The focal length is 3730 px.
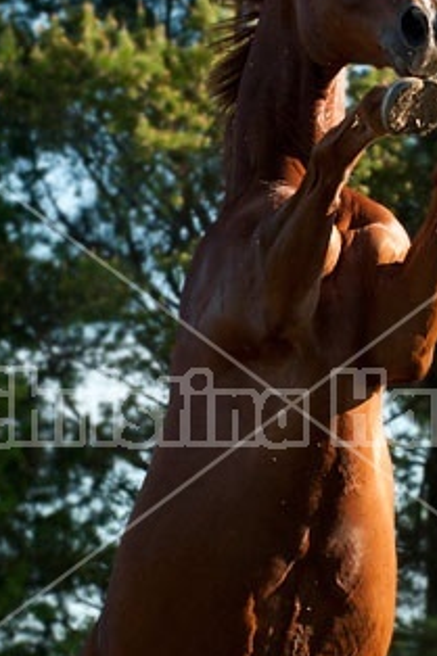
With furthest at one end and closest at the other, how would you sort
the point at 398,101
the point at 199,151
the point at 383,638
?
the point at 199,151 > the point at 383,638 > the point at 398,101

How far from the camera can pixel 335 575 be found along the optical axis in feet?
24.7

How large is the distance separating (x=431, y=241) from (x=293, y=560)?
81 centimetres

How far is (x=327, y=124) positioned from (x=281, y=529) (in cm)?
98

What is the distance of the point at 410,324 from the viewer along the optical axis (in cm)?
713

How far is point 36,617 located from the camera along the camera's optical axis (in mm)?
24135

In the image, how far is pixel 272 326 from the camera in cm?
731

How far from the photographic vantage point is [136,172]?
23415mm

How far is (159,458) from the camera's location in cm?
793

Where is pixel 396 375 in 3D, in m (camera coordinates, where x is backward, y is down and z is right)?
(-7.27, 0.09, 0.35)

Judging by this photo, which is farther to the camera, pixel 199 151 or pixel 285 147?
pixel 199 151

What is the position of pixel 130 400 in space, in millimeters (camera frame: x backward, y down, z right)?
(-23026, 446, -542)

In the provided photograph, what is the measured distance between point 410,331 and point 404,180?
53.5 feet

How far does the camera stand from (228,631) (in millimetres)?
7455

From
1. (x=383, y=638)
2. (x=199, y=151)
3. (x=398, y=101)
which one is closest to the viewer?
(x=398, y=101)

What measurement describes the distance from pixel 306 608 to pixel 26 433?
17086 millimetres

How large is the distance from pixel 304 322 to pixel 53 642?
56.7 ft

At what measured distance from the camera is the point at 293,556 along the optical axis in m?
7.45

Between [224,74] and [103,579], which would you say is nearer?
[224,74]

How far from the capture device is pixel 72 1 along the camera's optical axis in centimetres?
2890

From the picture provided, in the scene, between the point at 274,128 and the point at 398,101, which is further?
the point at 274,128

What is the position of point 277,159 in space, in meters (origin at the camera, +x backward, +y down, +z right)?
(-7.89, -0.36, 0.12)

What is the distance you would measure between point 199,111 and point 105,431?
2.37 metres
